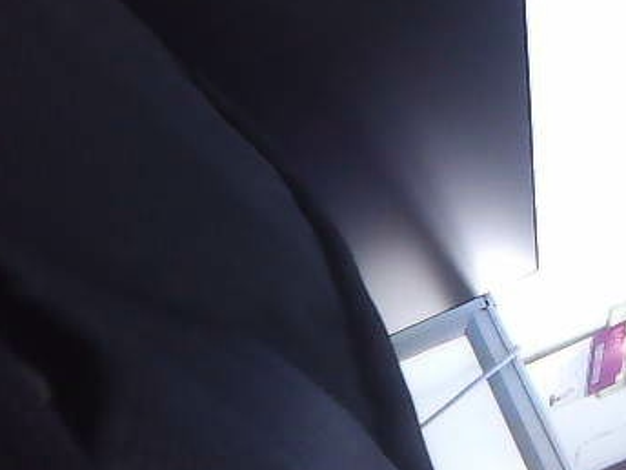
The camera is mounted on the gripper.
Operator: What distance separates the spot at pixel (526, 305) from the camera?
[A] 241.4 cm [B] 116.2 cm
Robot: [B]
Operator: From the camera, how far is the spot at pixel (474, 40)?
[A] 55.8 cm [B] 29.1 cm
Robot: [A]
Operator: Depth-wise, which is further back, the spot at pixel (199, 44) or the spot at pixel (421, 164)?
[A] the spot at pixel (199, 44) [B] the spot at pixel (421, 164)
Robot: [B]
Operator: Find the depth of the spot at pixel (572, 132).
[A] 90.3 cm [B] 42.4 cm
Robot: [A]
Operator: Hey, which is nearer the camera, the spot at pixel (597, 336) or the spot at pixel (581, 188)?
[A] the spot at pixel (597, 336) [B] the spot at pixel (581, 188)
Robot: [B]
